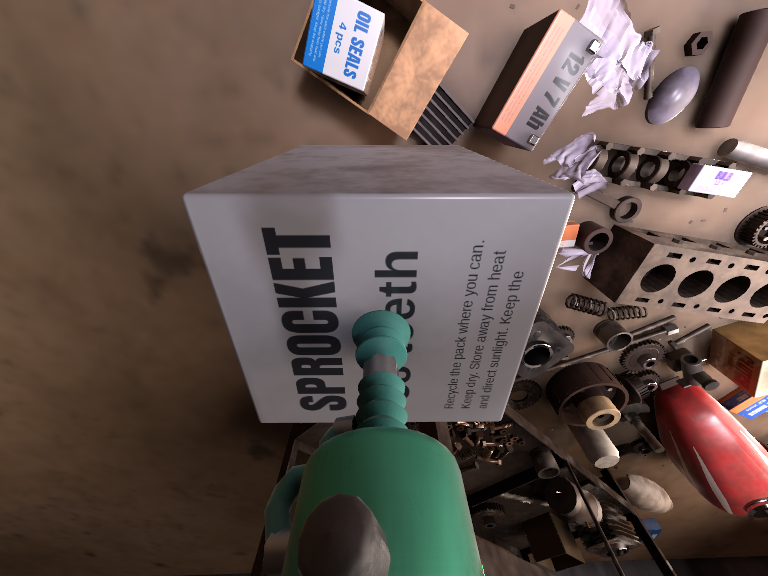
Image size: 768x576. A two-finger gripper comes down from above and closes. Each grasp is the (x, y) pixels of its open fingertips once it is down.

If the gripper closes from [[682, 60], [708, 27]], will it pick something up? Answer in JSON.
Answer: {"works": true}

